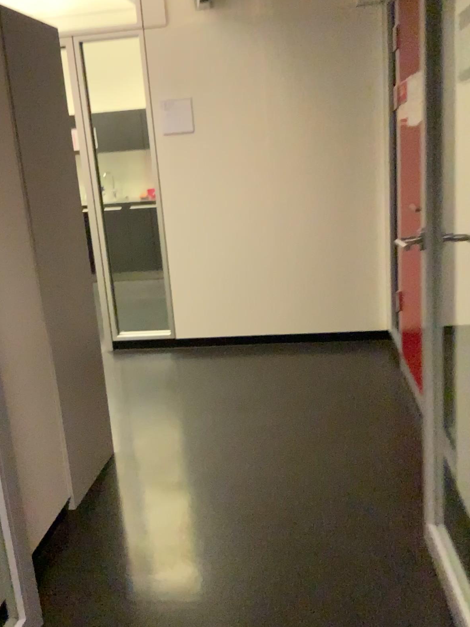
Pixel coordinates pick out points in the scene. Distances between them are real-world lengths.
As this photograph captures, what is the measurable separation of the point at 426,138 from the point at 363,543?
1.35m

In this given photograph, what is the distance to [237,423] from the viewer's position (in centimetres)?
326

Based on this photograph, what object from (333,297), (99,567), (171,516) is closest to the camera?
(99,567)

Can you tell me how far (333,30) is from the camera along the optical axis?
13.0 ft

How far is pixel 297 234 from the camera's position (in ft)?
14.1

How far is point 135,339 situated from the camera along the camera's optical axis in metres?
4.72

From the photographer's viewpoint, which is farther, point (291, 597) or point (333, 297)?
point (333, 297)

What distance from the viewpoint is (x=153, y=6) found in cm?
402

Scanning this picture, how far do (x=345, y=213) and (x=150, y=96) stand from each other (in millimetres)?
1498

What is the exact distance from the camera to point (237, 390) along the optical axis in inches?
146

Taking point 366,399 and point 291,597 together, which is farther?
point 366,399

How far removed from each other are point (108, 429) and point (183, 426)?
16.8 inches

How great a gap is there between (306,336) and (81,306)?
2.11m

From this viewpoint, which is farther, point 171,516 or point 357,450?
point 357,450

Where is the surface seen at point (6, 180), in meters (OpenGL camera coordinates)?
(-0.75, 0.44, -2.08)

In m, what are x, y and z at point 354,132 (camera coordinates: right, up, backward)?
(0.77, 1.16, -4.11)

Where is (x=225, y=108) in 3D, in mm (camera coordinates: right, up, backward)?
(-62, 1333, -4151)

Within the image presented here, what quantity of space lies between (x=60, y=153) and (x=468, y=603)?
6.88 ft

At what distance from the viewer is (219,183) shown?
4280mm

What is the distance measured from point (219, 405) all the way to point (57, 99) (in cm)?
178

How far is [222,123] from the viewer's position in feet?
13.7

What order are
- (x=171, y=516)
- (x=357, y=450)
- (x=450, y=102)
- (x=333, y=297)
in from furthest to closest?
(x=333, y=297) → (x=357, y=450) → (x=171, y=516) → (x=450, y=102)

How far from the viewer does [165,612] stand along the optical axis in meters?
1.96
